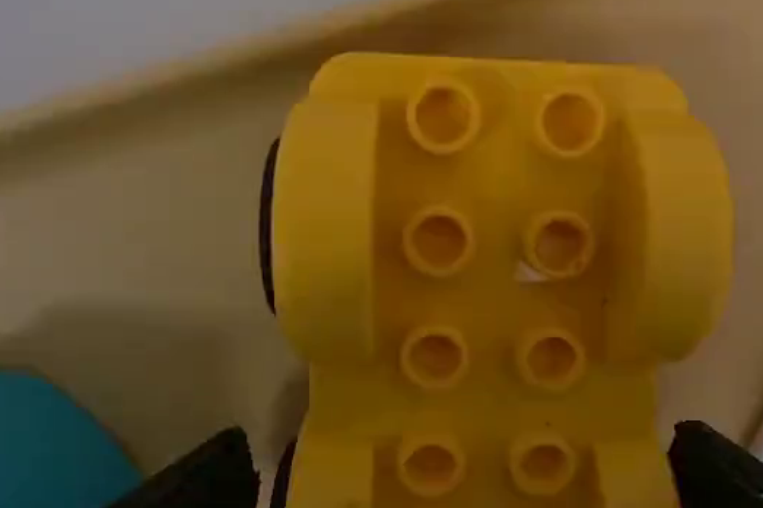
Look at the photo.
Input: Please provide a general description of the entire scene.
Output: A yellow plastic toy vehicle base with two columns of hollow round studs and rounded wheel arches fills much of the dim view. Part of a teal, rounded object appears at the lower left, and dark gripper fingers are visible on both sides near the bottom. The background is a plain beige surface with a lighter greyish area beyond its edge at the upper left.
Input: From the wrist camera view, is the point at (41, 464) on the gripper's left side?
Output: yes
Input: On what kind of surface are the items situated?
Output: A plain, beige surface
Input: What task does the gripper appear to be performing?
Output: The gripper appears to be positioned around a yellow toy vehicle base, either to grasp it or to release it.
